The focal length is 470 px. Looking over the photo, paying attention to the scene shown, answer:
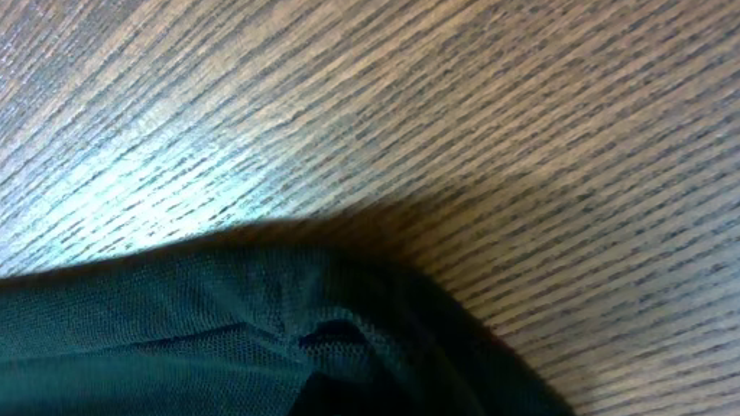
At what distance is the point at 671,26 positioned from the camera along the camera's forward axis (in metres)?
0.066

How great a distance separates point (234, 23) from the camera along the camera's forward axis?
0.081 metres

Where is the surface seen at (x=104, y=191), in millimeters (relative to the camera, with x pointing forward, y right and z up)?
(100, -58, 4)

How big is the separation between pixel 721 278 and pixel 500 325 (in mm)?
34

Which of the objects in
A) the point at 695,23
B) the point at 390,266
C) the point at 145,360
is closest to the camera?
the point at 695,23

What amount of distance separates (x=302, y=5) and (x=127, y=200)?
56 mm

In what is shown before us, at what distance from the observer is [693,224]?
72 millimetres

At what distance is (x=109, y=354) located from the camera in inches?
4.30

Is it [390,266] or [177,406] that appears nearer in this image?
[390,266]

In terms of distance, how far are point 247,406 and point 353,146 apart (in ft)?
0.206

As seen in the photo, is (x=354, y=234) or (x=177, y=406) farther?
(x=177, y=406)

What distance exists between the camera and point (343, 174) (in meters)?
0.084

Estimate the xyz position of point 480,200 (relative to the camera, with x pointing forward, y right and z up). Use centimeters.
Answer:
(7.9, 1.8, 0.1)

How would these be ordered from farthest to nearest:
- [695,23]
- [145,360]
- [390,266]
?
1. [145,360]
2. [390,266]
3. [695,23]

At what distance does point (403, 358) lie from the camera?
7.9 cm

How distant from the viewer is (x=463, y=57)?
0.241 ft

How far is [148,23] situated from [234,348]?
0.067m

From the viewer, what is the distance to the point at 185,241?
0.098m

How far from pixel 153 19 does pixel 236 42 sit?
0.057 ft

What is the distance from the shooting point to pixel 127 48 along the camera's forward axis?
88 mm

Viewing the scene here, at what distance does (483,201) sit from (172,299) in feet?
0.221

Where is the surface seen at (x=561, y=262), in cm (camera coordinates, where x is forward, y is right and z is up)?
(7.9, 3.2, -0.9)

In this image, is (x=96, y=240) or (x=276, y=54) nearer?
(x=276, y=54)
